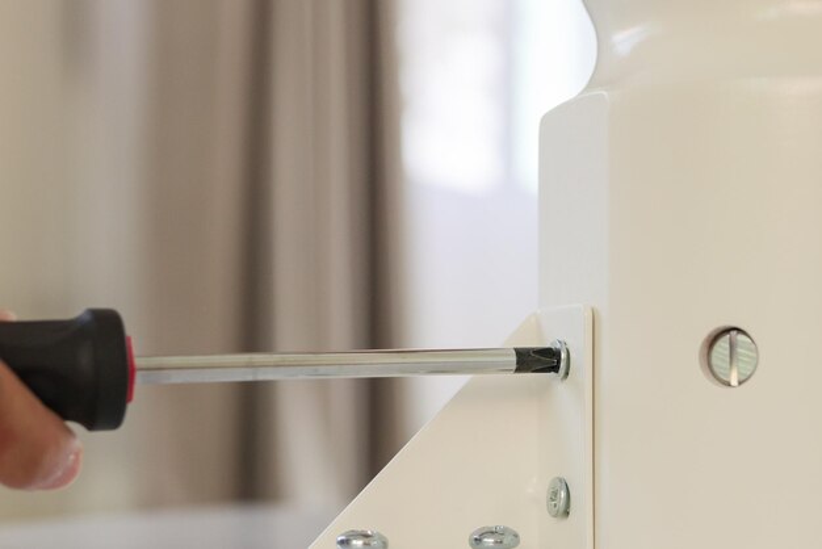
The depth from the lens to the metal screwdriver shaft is 39.3 cm.
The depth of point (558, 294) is 42.0 cm.
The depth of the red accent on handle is 33.4 cm.
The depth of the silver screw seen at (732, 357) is 37.9 cm.
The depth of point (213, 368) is 37.7 cm.
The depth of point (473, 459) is 42.7 cm.
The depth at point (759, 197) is 37.8 cm.
